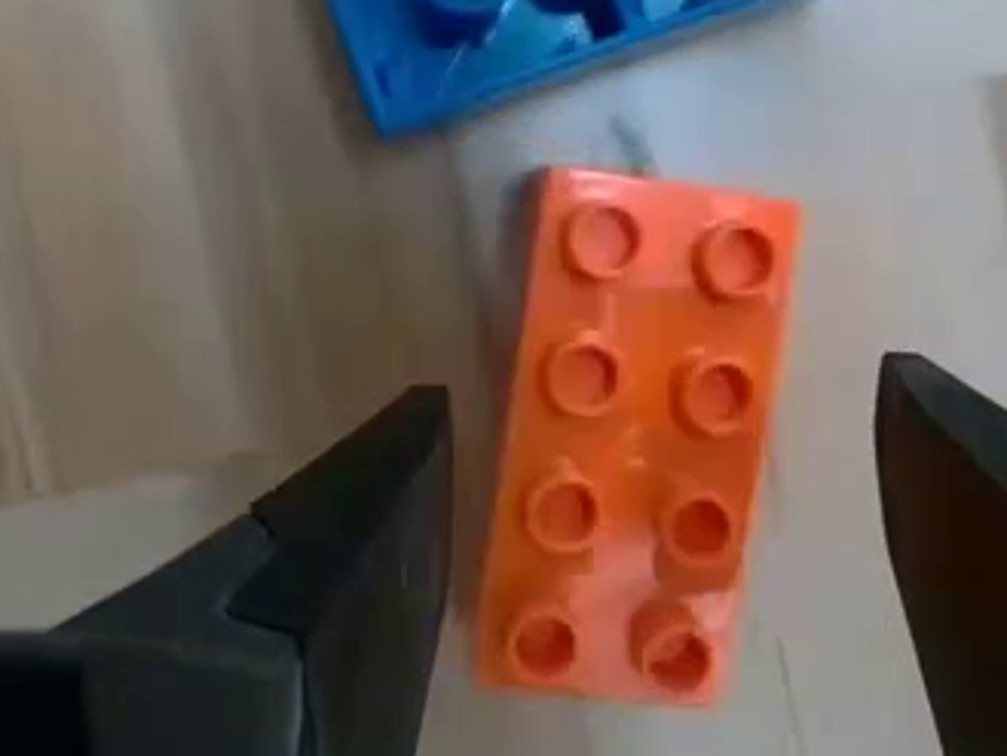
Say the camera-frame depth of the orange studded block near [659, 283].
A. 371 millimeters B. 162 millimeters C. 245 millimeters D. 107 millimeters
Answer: D
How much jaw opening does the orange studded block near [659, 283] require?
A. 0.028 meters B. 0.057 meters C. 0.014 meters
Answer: A
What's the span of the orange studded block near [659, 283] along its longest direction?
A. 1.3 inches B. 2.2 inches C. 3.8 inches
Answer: B
